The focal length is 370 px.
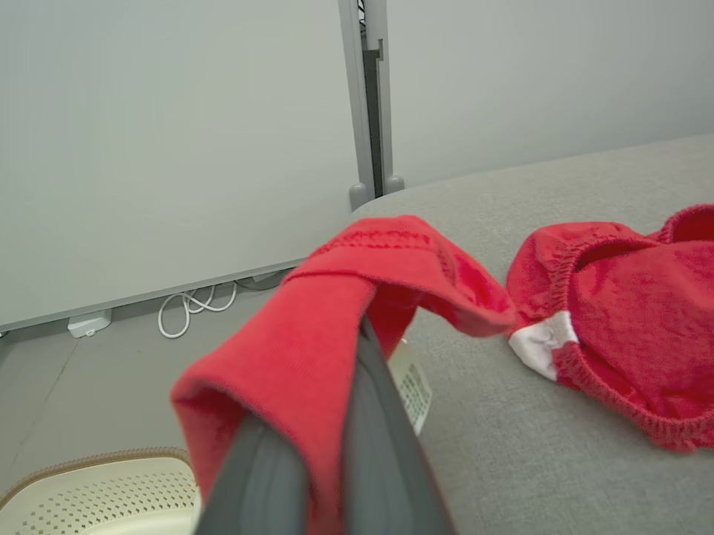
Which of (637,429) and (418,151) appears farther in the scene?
(418,151)

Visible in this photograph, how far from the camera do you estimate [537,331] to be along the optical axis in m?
0.252

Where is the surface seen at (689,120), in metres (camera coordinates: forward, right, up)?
(0.854, 0.768, 0.340)

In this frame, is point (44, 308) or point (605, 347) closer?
point (605, 347)

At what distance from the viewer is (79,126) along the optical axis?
1.929 ft

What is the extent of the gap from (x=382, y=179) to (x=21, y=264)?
80.3 cm

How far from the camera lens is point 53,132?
58.4 centimetres

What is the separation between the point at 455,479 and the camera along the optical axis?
0.224 meters

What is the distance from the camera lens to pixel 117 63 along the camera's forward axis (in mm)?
548

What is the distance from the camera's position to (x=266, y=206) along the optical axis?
76.3 cm

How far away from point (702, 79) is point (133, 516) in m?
1.365

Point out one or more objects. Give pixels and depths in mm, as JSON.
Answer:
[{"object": "basket", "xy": [95, 490], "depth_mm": 471}]

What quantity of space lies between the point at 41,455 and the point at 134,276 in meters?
0.386

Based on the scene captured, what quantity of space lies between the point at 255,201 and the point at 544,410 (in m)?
0.654

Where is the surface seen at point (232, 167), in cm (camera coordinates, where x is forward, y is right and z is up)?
(69.4, -24.5, 19.6)

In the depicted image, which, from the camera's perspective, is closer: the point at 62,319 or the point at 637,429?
the point at 637,429

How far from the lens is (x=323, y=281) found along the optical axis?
86mm

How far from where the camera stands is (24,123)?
56.4 cm
